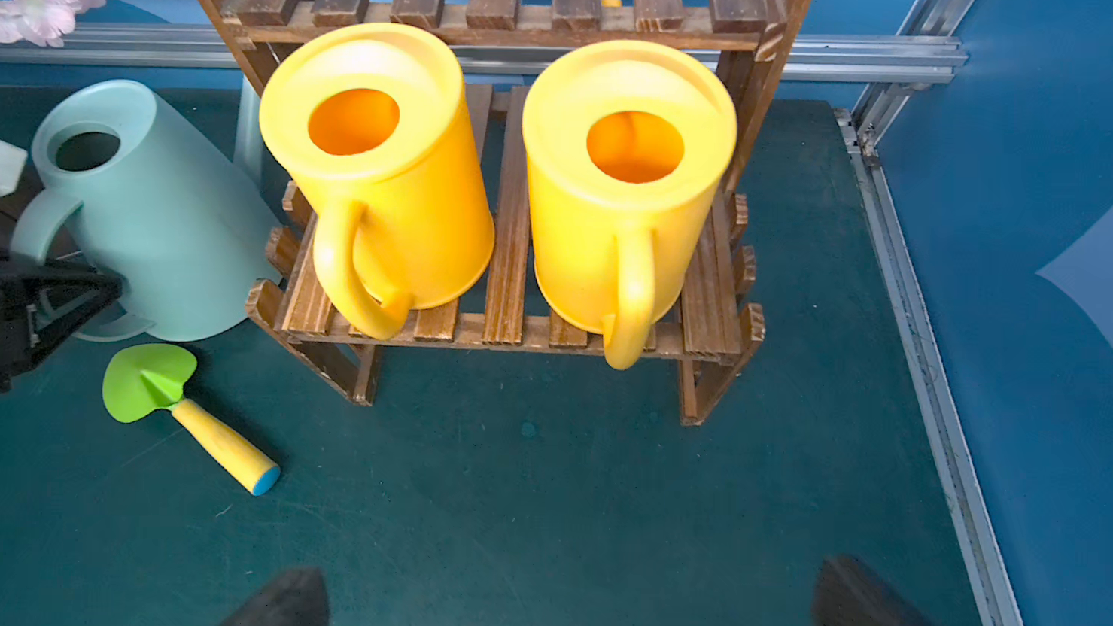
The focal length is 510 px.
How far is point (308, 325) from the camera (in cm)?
31.9
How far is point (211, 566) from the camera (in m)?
0.40
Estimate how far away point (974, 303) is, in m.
0.46
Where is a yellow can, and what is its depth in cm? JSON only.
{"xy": [361, 110], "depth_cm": 24.4}
